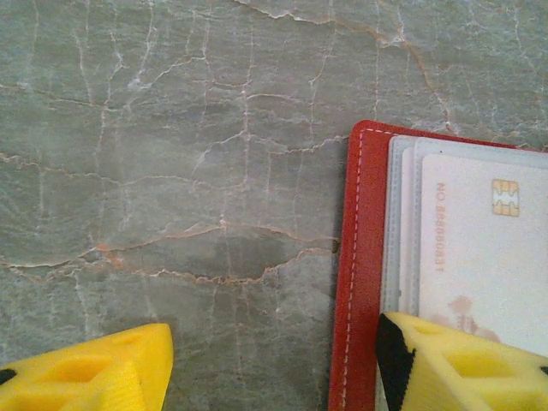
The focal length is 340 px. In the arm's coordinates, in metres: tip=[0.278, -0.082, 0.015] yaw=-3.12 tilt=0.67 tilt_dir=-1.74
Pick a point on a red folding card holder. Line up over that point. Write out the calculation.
Red folding card holder: at (360, 259)
Where the gripper would land: (270, 327)
Offset right in the picture ≈ 0.027 m
Offset up in the picture ≈ 0.019 m
Picture right, in the arm's axes = (cos(yaw), sin(yaw)) = (cos(-3.12), sin(-3.12)) = (-1.000, -0.022)
Picture up, in the arm's axes = (-sin(yaw), cos(yaw)) = (0.022, -1.000)
Move = offset right · picture right + offset up · picture up = 0.027 · (-1.000, -0.022) + 0.019 · (0.022, -1.000) = (-0.027, -0.020) m
Target = tip + move = (0.278, -0.082) + (-0.027, -0.020) = (0.251, -0.102) m
Distance to move = √((-0.027)² + (-0.020)²) = 0.034 m
Lined up before moving (within 0.02 m)? 0.034 ≥ 0.02, so no
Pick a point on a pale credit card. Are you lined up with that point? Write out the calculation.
Pale credit card: at (484, 214)
Where the gripper would land: (270, 327)
Offset right in the picture ≈ 0.066 m
Offset up in the picture ≈ 0.033 m
Picture right, in the arm's axes = (cos(yaw), sin(yaw)) = (cos(-3.12), sin(-3.12)) = (-1.000, -0.022)
Picture up, in the arm's axes = (-sin(yaw), cos(yaw)) = (0.022, -1.000)
Move = offset right · picture right + offset up · picture up = 0.066 · (-1.000, -0.022) + 0.033 · (0.022, -1.000) = (-0.065, -0.034) m
Target = tip + move = (0.278, -0.082) + (-0.065, -0.034) = (0.213, -0.116) m
Distance to move = √((-0.065)² + (-0.034)²) = 0.073 m
Lined up (within 0.02 m)? 0.073 ≥ 0.02, so no
